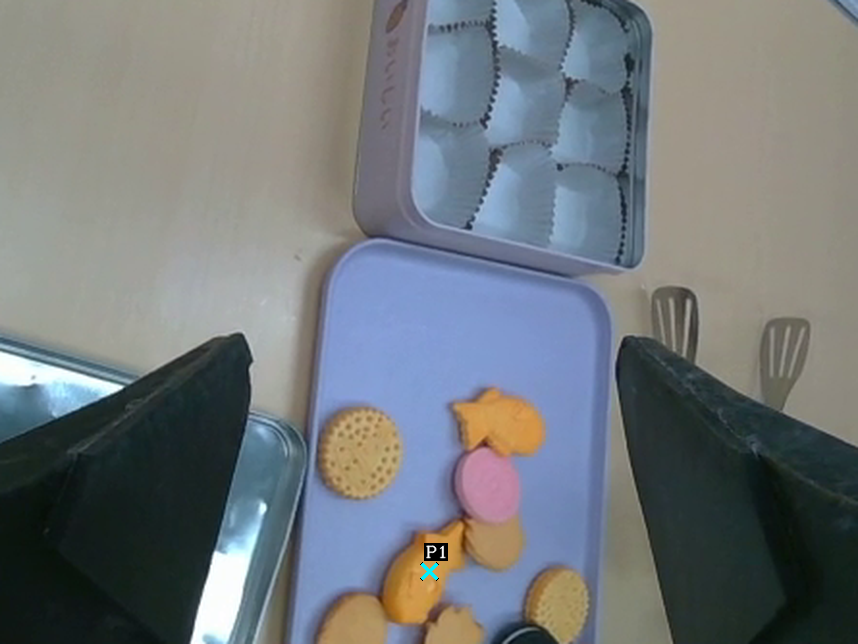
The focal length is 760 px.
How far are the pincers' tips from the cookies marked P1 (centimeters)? 30.4 cm
